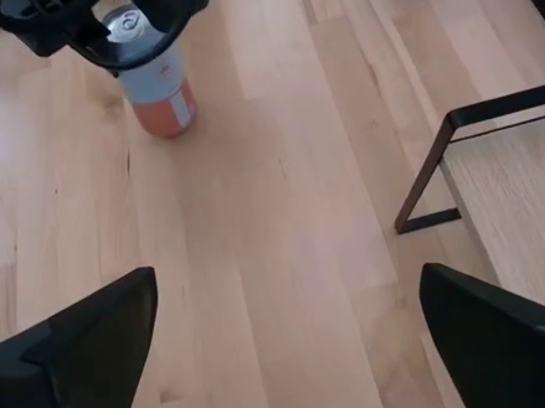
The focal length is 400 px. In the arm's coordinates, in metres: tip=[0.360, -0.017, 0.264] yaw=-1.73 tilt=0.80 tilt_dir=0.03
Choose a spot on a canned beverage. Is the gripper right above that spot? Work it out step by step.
Canned beverage: pixel (157, 88)
Going straight down, the gripper lands at: (321, 369)
Error right in the picture ~ -0.133 m
Error up in the picture ~ 0.242 m
Picture right, in the arm's axes = (cos(yaw), sin(yaw)) = (cos(-1.73), sin(-1.73)) = (-0.159, -0.987)
Picture up, in the arm's axes = (-sin(yaw), cos(yaw)) = (0.987, -0.159)
Move = error right * picture right + error up * picture up = -0.133 * (-0.159, -0.987) + 0.242 * (0.987, -0.159) = (0.260, 0.093) m
Goal = tip + move = (0.360, -0.017) + (0.260, 0.093) = (0.620, 0.076) m
Distance to move = sqrt(0.260**2 + 0.093**2) = 0.276 m
Lined up (within 0.02 m)? 0.276 >= 0.02, so no
